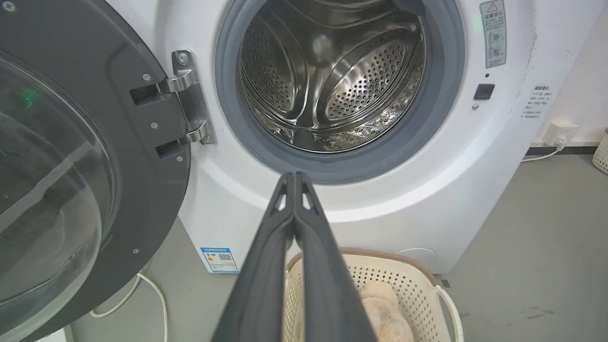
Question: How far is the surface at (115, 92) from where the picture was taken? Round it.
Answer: 24 cm

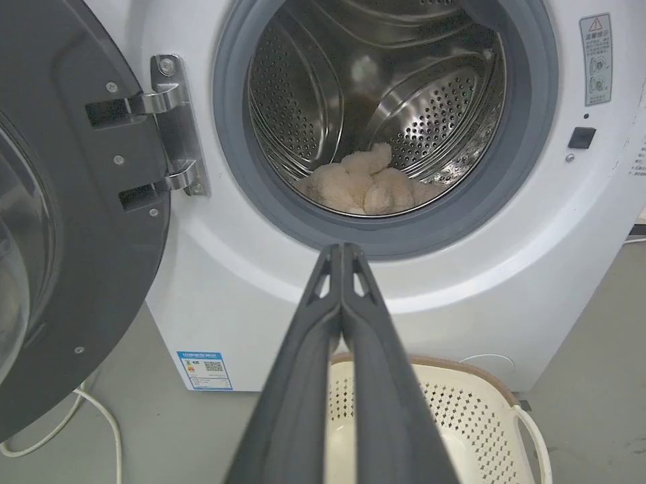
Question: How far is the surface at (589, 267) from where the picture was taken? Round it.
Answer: 38 cm

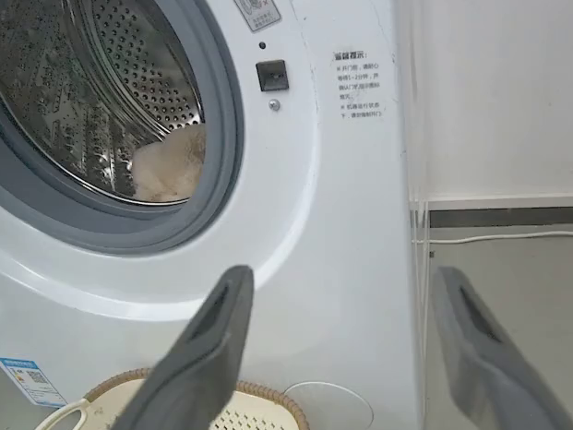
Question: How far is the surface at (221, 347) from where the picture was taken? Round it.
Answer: 8 cm

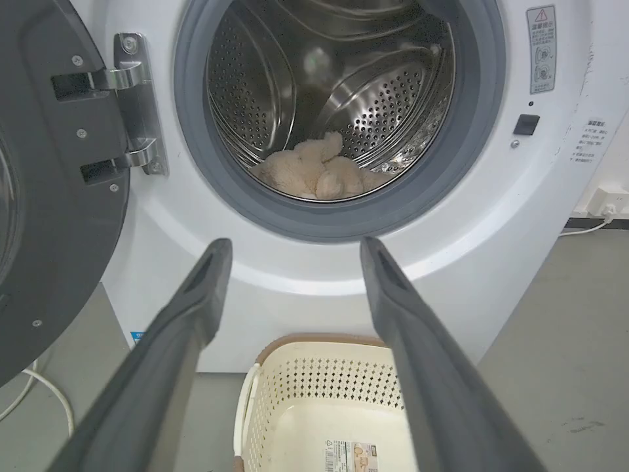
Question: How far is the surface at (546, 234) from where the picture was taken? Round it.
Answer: 41 cm

